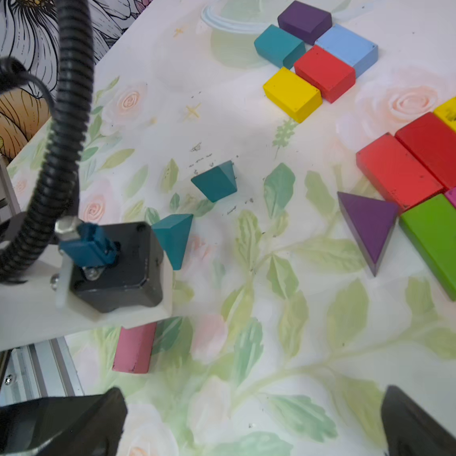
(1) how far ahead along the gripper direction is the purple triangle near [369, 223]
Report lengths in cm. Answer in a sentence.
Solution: Looking down the gripper's axis, the fingertips are behind the purple triangle near [369, 223] by 10.2 cm.
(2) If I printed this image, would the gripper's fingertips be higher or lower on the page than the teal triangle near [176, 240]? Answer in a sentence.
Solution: In the image, the gripper's fingertips appear lower than the teal triangle near [176, 240].
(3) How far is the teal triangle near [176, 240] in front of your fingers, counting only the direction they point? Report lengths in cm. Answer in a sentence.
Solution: The along-axis distance from the fingertips to the teal triangle near [176, 240] works out to 16.5 cm.
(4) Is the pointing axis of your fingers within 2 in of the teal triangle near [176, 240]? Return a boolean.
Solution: False
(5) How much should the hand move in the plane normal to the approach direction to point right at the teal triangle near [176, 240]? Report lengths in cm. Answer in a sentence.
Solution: The alignment correction needed for the teal triangle near [176, 240] in the gripper's own frame is 7.3 cm to the left and 2.1 cm down.
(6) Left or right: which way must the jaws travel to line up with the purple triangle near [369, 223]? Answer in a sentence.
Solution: In this image, the purple triangle near [369, 223] sits on the gripper's right.
